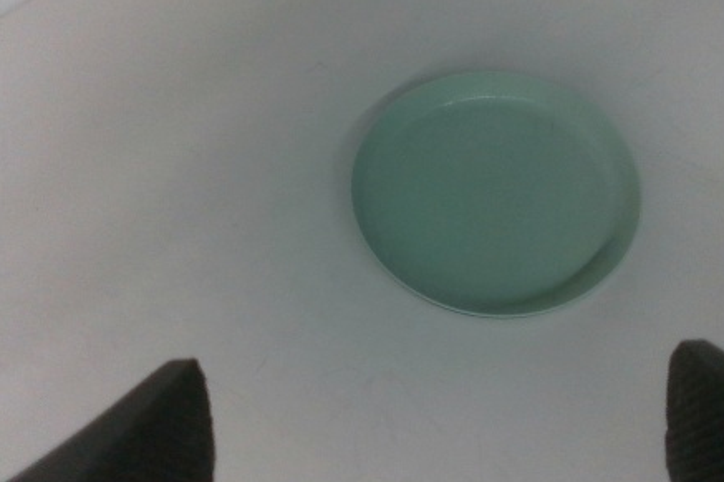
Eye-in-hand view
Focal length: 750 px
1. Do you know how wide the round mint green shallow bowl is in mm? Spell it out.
One hundred eighty-six millimetres.
